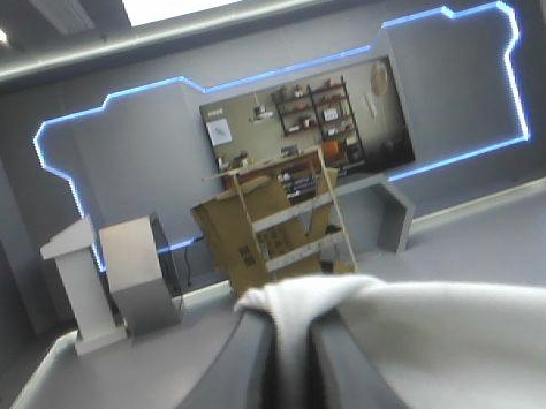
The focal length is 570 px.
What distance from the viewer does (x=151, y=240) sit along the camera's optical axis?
192.08 inches

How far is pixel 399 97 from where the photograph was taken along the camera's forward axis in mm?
5577

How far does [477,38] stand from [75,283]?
177.68 inches

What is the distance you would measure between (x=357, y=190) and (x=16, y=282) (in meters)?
3.44

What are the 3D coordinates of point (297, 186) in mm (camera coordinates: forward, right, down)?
(4337, 190, -141)

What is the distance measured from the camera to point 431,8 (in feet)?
18.45

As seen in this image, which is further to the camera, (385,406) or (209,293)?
(209,293)

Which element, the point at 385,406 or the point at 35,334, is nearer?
the point at 385,406

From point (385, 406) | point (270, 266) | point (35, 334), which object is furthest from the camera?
point (35, 334)

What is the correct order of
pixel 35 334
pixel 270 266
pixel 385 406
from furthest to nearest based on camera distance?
1. pixel 35 334
2. pixel 270 266
3. pixel 385 406

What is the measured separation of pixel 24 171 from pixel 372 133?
3365 mm

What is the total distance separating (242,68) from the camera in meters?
5.46

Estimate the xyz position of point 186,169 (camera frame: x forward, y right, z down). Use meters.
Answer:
(5.449, -0.828, -0.331)

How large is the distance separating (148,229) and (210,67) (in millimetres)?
1682

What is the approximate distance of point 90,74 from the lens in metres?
5.37

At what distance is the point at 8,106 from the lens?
5.46m

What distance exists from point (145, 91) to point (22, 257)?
6.608 feet

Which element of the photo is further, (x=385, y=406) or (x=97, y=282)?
(x=97, y=282)

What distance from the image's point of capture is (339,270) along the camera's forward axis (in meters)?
4.50

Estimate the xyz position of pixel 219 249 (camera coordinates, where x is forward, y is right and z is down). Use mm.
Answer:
(4392, -411, 346)

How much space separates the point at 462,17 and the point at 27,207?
466.7 cm

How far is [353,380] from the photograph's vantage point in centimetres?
8.6

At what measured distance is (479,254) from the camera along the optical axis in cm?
425.4
